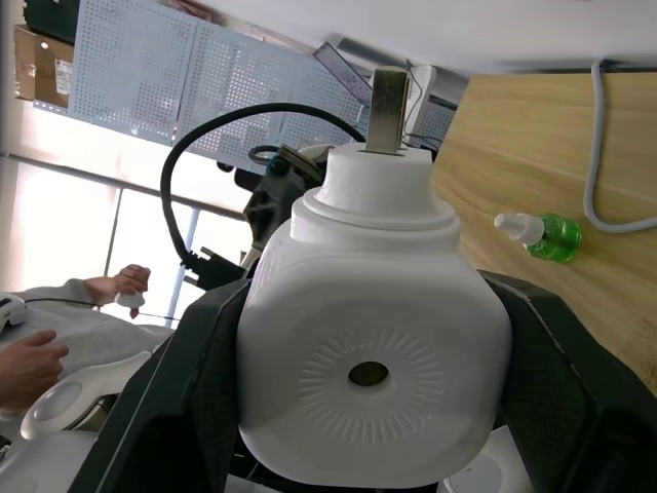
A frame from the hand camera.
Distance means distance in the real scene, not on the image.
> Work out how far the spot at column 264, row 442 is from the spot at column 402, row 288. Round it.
4 cm.
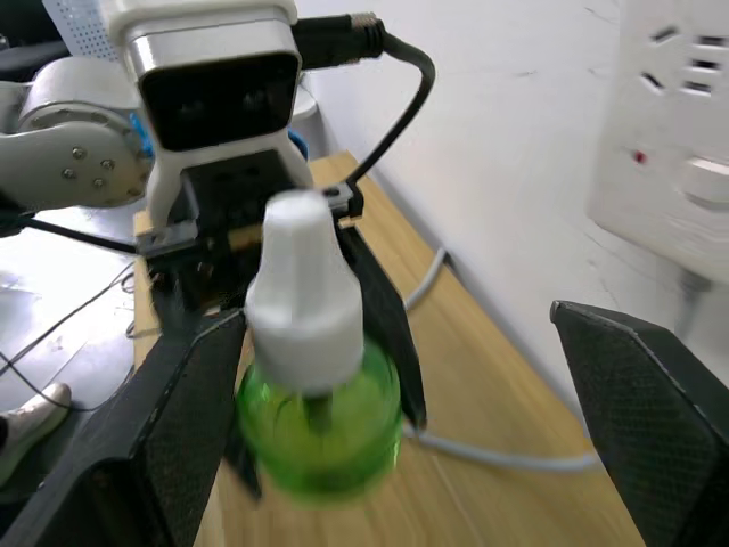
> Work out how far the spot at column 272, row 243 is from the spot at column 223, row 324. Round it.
2 cm.
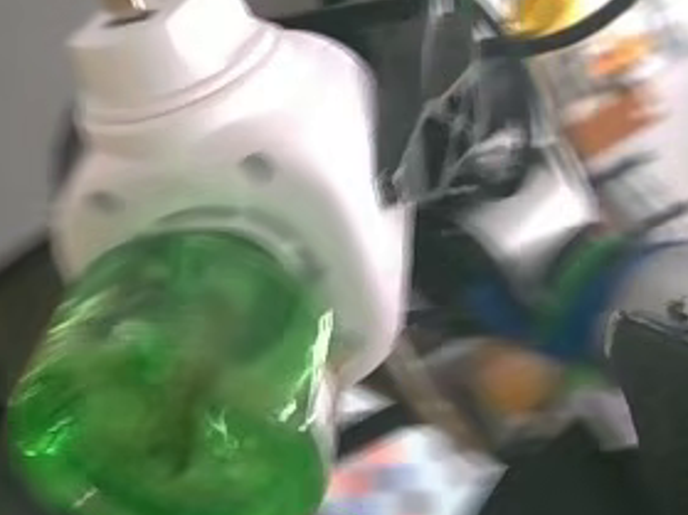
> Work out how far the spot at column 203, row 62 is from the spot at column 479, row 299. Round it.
26 cm.
